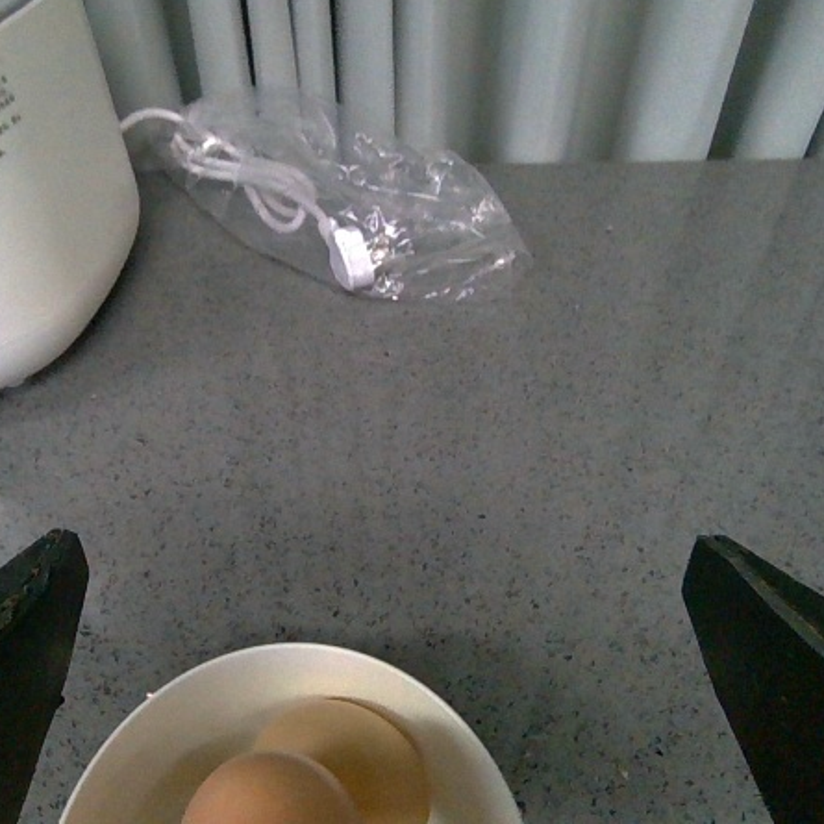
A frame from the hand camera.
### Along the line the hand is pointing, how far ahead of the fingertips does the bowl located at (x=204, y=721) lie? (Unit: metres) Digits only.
0.060

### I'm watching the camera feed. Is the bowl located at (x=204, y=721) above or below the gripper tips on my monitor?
Below

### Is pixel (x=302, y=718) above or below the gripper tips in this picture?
Below

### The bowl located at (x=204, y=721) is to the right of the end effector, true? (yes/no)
No

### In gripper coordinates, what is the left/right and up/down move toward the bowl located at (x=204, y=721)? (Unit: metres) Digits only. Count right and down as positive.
-0.040, 0.120

